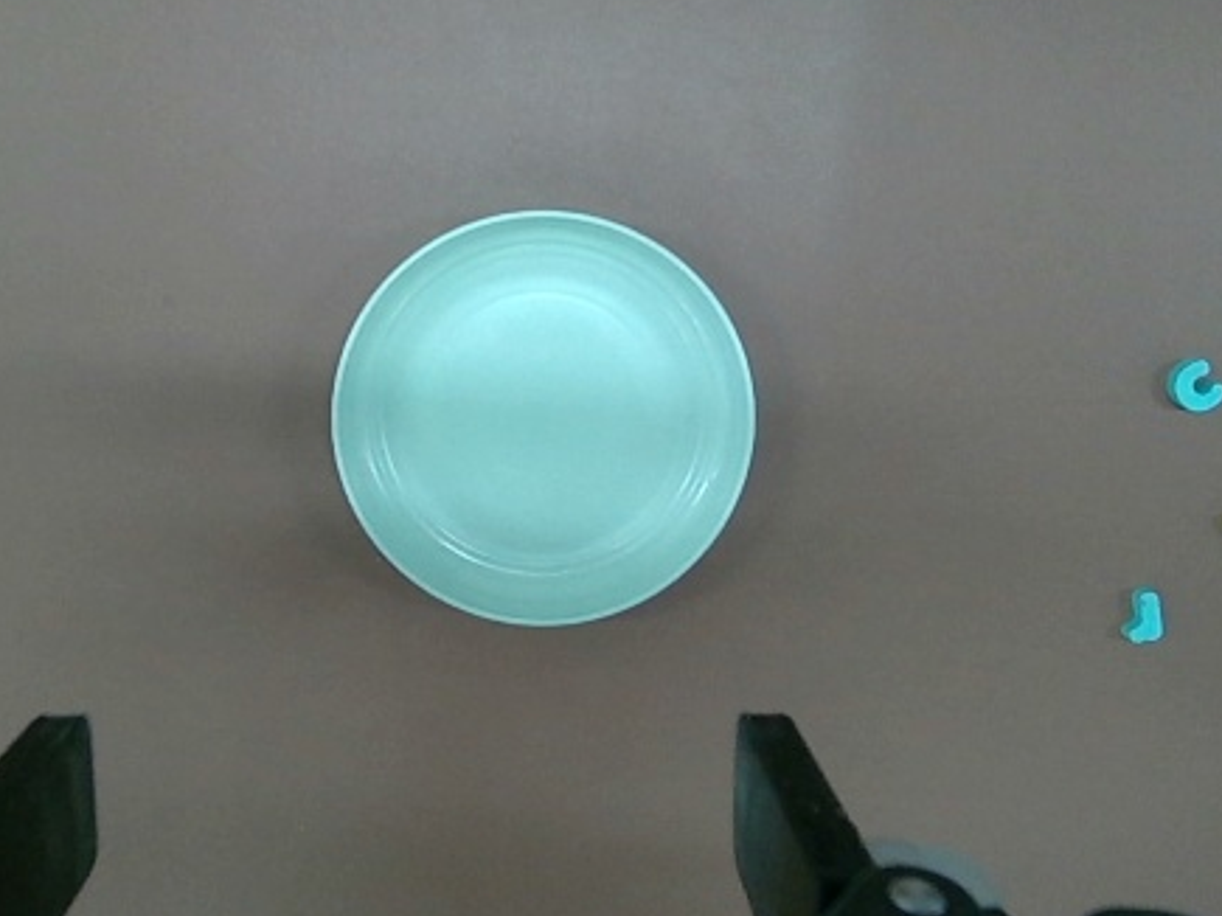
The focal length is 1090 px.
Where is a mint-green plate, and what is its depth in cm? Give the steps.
Position in the image: (543, 386)
Edge pixels: (396, 564), (690, 270)
Apparent size = sqrt((690 - 396)**2 + (564 - 270)**2) = 416 px
True size ~ 19.7 cm
Distance = focal length * true size / apparent size = 1090 * 19.7 / 416 = 51.6 cm
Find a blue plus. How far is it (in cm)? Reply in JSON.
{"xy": [1192, 397], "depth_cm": 52.6}
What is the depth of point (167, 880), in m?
0.567
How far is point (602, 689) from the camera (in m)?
0.551
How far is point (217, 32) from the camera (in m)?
0.520
